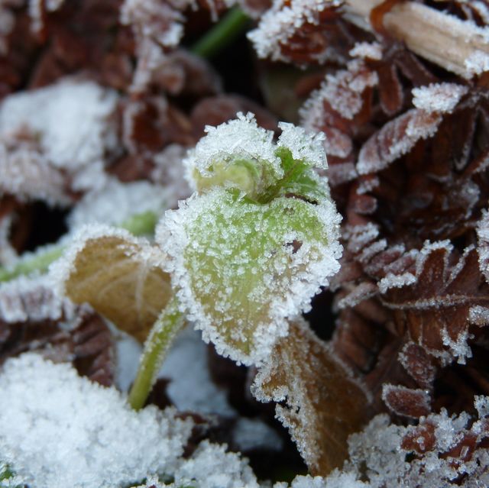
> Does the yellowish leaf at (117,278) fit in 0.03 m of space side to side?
yes
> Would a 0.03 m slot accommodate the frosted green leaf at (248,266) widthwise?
yes
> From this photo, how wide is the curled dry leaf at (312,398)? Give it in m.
around 0.010 m
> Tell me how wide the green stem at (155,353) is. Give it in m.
around 0.003 m
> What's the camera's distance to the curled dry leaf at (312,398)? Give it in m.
around 0.110 m
